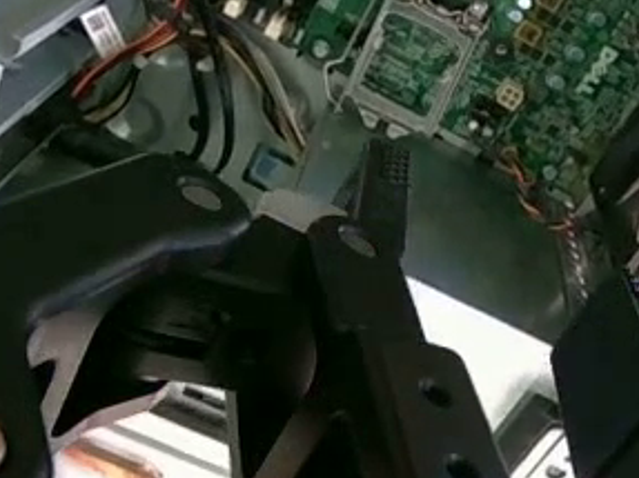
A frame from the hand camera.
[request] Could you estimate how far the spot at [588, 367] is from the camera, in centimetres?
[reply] ~14.1 centimetres.
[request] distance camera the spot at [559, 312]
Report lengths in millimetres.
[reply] ~367 millimetres.
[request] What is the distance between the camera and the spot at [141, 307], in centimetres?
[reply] ~10.5 centimetres.
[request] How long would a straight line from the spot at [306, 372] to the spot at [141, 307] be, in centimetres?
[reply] ~2.1 centimetres.
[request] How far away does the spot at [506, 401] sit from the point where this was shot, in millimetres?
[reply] ~354 millimetres.
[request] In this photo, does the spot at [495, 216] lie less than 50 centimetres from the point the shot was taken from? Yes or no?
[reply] Yes.
